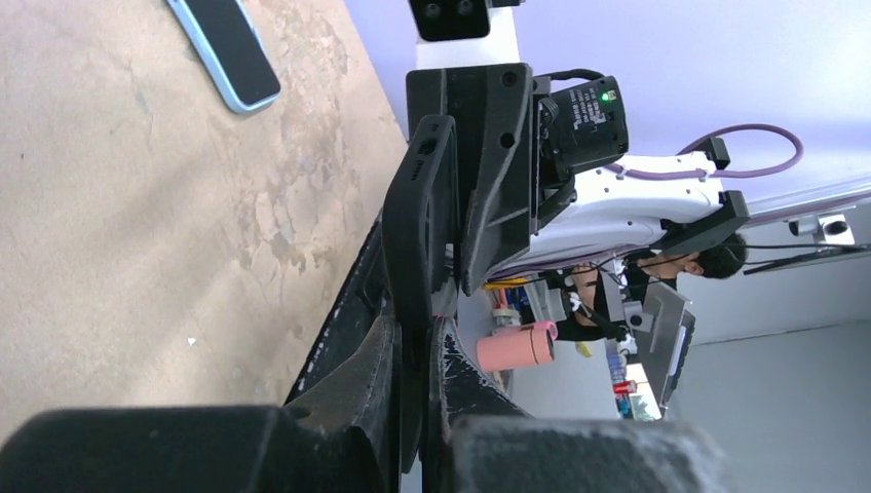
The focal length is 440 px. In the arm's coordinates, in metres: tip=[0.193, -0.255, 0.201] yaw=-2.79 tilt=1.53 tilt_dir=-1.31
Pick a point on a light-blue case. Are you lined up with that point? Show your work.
Light-blue case: at (240, 108)
Where the gripper would land if it went straight down: (62, 403)
Gap right in the picture ≈ 0.013 m
Gap up in the picture ≈ 0.244 m
Picture right, in the arm's axes = (cos(yaw), sin(yaw)) = (cos(-2.79), sin(-2.79)) = (-0.939, -0.344)
Picture up, in the arm's axes = (-sin(yaw), cos(yaw)) = (0.344, -0.939)
Move = gap right × picture right + gap up × picture up = 0.013 × (-0.939, -0.344) + 0.244 × (0.344, -0.939) = (0.072, -0.234) m
Target = tip + move = (0.193, -0.255) + (0.072, -0.234) = (0.265, -0.489) m
Distance to move = √(0.072² + (-0.234)²) = 0.245 m
Lined up (within 0.02 m)? 0.245 ≥ 0.02, so no
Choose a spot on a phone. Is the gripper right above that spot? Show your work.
Phone: at (213, 20)
Where the gripper would land if it went straight down: (62, 403)
Gap right in the picture ≈ -0.040 m, ignoring height (the point only appears right of the landing spot because of the viewpoint)
Gap up in the picture ≈ 0.291 m
Picture right, in the arm's axes = (cos(yaw), sin(yaw)) = (cos(-2.79), sin(-2.79)) = (-0.939, -0.344)
Picture up, in the arm's axes = (-sin(yaw), cos(yaw)) = (0.344, -0.939)
Move = gap right × picture right + gap up × picture up = -0.040 × (-0.939, -0.344) + 0.291 × (0.344, -0.939) = (0.138, -0.259) m
Target = tip + move = (0.193, -0.255) + (0.138, -0.259) = (0.331, -0.514) m
Distance to move = √(0.138² + (-0.259)²) = 0.293 m
Lined up (within 0.02 m)? 0.293 ≥ 0.02, so no
